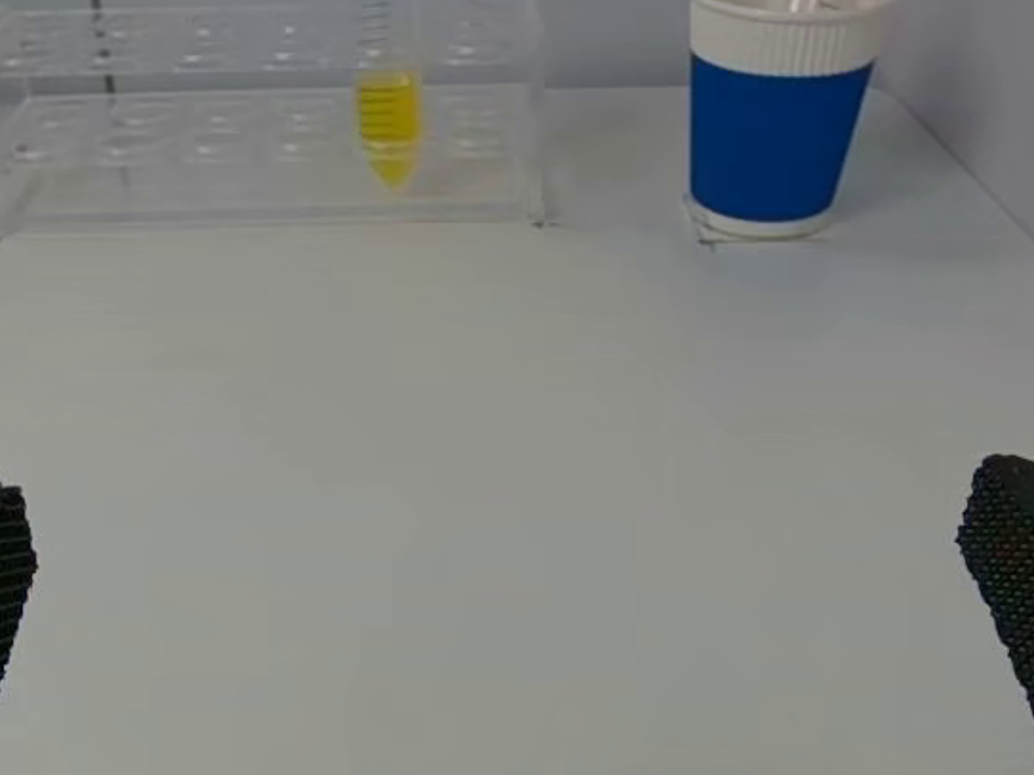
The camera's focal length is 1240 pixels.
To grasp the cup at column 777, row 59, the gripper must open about 0.06 m.
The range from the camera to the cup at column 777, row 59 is 0.45 m.
